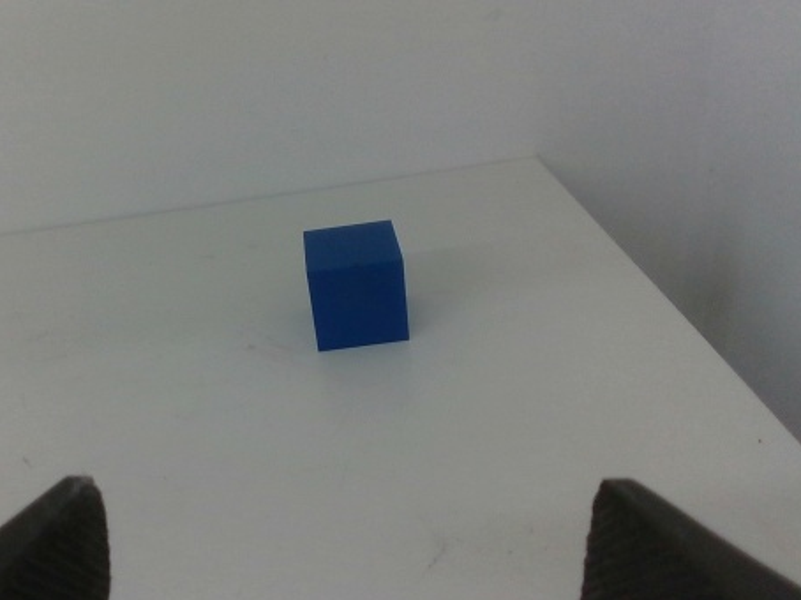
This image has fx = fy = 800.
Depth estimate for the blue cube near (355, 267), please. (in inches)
It's about 16.0 inches away.
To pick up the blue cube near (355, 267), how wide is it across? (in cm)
Around 4.9 centimeters across.
